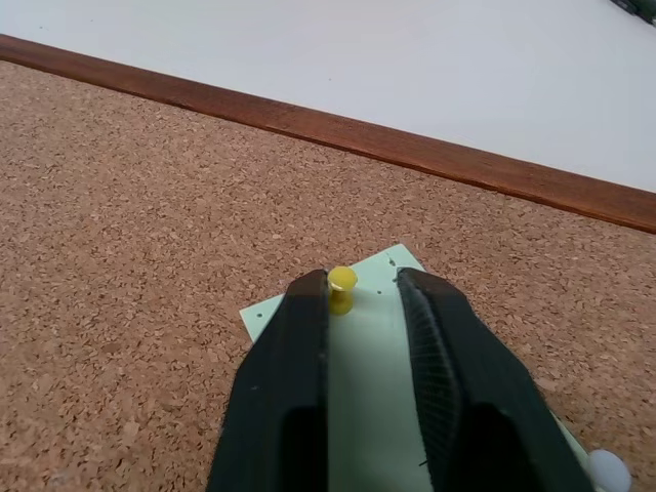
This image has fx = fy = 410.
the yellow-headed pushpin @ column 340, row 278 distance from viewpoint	9.6 cm.
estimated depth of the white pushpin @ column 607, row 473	7.4 cm.
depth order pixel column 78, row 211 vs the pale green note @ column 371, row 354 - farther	Pixel column 78, row 211.
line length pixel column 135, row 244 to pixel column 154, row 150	4.6 cm.
